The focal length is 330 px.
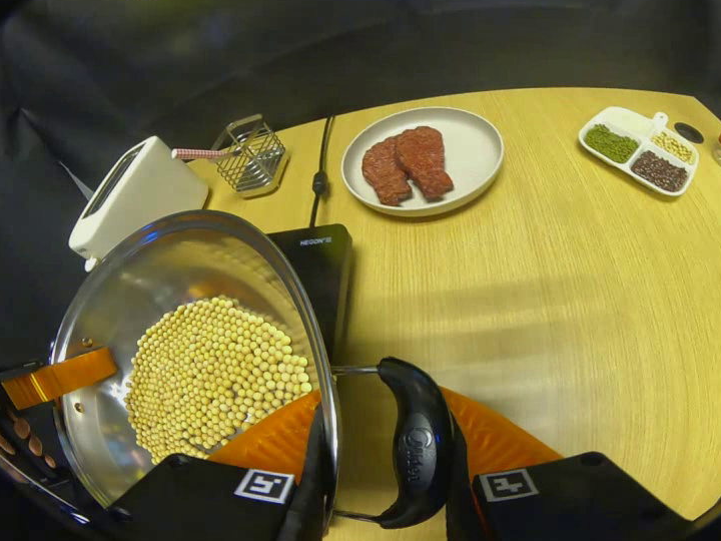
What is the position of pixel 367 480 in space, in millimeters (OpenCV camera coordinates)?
(1, 200, 217)

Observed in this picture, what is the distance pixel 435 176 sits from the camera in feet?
1.13

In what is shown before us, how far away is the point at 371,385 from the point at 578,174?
34.9 cm

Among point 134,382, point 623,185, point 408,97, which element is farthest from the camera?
point 408,97

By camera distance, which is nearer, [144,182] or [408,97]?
[144,182]

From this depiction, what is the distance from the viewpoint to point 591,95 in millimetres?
366

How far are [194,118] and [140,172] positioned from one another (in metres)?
0.27

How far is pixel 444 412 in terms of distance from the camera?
0.10m

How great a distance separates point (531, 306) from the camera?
10.17 inches

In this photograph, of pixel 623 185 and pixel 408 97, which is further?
pixel 408 97

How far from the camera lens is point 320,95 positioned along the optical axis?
0.49 m

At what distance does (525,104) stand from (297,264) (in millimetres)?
443

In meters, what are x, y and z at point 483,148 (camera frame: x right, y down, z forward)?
(0.154, -0.175, 0.361)

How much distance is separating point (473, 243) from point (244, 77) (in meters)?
0.50

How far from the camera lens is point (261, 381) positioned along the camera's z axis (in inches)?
7.56

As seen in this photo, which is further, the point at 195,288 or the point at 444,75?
the point at 444,75

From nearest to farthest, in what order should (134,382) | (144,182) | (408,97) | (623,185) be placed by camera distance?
(134,382)
(623,185)
(144,182)
(408,97)

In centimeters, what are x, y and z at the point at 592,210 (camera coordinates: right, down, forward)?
(24.9, -7.1, 27.6)

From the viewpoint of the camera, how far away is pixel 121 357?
0.748ft

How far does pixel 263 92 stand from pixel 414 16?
30.3 cm

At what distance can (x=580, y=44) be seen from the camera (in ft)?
1.00

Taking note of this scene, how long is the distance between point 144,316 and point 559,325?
36.5 cm

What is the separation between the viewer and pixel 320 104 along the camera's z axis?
50.9cm
